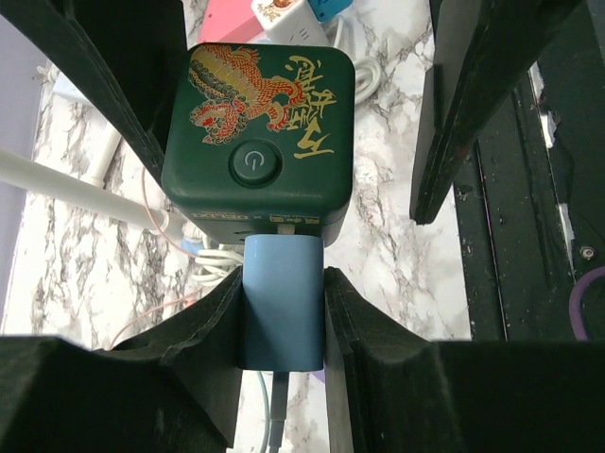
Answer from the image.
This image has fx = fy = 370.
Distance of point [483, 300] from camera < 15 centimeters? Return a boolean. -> False
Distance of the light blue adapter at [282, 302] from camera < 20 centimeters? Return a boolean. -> True
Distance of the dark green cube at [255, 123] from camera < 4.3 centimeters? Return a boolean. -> False
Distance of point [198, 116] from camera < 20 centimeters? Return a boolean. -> True
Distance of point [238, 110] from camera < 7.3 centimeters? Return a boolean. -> False
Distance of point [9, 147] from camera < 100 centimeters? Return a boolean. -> True
